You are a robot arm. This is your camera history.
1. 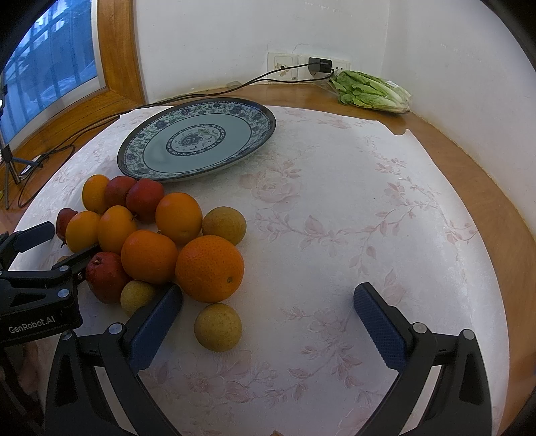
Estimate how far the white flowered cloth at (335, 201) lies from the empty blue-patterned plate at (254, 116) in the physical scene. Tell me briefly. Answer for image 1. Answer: Close to 0.147 metres.
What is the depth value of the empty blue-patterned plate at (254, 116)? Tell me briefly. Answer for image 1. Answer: 0.222 metres.
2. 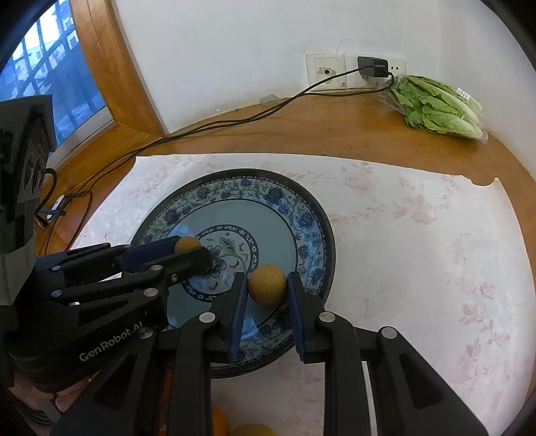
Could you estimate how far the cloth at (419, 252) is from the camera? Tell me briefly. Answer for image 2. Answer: Depth: 0.127 metres.
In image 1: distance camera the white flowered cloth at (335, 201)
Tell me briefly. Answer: Somewhere near 0.157 metres.
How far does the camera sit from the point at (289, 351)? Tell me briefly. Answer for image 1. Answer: Its depth is about 0.089 metres.
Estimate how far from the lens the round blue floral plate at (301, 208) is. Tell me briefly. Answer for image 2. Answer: Maybe 0.158 metres.
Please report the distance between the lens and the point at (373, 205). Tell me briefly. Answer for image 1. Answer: I'd estimate 0.154 metres.
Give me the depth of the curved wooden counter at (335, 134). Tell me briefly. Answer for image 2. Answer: Roughly 0.257 metres from the viewpoint.
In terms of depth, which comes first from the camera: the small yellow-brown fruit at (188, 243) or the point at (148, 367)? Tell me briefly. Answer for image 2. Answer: The point at (148, 367) is nearer.
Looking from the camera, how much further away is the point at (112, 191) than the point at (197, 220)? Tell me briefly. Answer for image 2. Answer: Looks like 0.109 metres.
